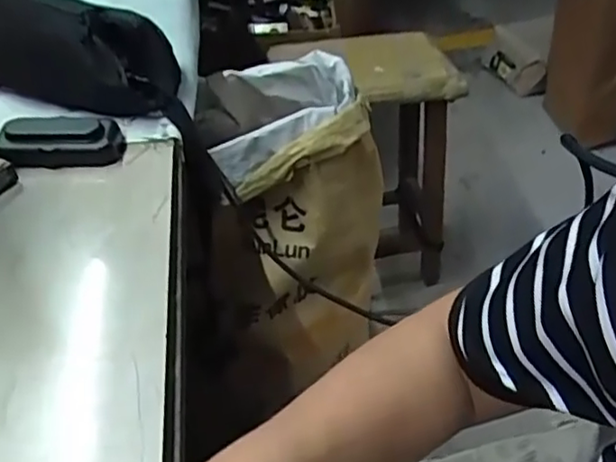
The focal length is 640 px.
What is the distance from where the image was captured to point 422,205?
1.423 m

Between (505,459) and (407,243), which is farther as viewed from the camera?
(407,243)

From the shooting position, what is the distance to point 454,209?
173.4 centimetres

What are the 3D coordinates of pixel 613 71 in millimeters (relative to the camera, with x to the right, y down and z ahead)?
(922, -480, 1870)

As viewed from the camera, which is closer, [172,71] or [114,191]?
[114,191]

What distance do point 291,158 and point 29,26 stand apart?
0.286 metres

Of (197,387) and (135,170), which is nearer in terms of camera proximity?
(135,170)

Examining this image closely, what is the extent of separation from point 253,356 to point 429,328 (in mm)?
439

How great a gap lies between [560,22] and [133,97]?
1701mm

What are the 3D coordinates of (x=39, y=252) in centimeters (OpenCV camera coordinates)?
(-20.5, 1.6, 49.8)

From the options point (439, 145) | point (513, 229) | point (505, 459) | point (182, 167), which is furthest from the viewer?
point (513, 229)

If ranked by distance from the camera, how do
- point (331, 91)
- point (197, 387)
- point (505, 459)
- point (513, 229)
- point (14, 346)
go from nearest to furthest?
1. point (14, 346)
2. point (505, 459)
3. point (197, 387)
4. point (331, 91)
5. point (513, 229)

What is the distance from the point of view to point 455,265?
1.733 metres

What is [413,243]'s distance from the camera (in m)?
1.465

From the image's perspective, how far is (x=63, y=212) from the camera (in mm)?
527

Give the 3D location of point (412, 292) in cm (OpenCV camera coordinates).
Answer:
(25.3, 15.0, 152.7)

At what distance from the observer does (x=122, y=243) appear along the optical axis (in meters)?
0.508

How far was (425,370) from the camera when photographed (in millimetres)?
349

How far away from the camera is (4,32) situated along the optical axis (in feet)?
2.190

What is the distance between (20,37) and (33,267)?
295 mm

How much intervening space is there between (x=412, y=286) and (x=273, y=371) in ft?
2.618

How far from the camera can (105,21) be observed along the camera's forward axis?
2.016 feet

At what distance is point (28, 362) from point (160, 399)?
98mm
